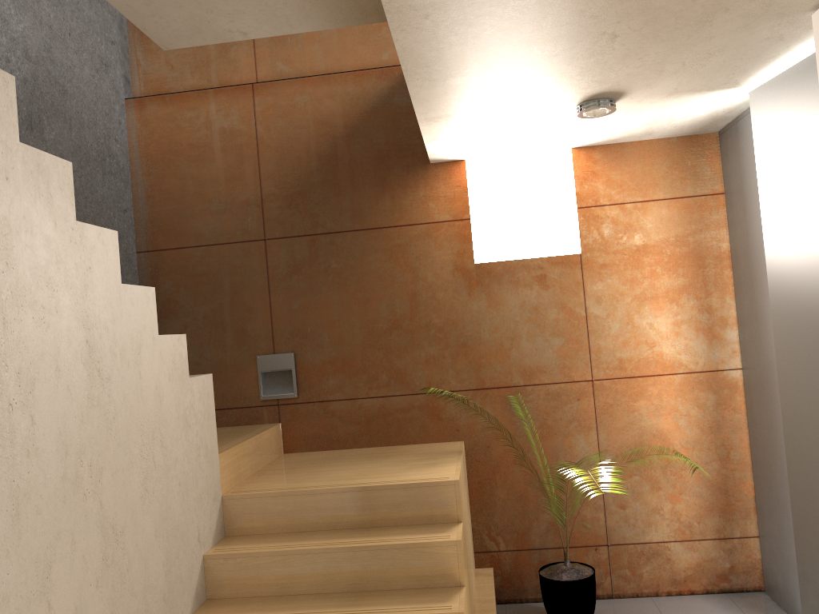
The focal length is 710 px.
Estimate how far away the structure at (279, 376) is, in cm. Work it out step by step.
Endpoints: (277, 353), (277, 399)
True size ~ 26.8 cm
Size in pixels = 399 - 353 = 46 px
Depth = focal length * true size / size in pixels = 710 * 26.8 / 46 = 413.7 cm
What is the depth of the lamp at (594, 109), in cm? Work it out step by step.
Endpoints: (577, 111), (616, 105)
True size ~ 17.8 cm
Size in pixels = sqrt((616 - 577)**2 + (111 - 105)**2) = 39 px
Depth = focal length * true size / size in pixels = 710 * 17.8 / 39 = 324.1 cm
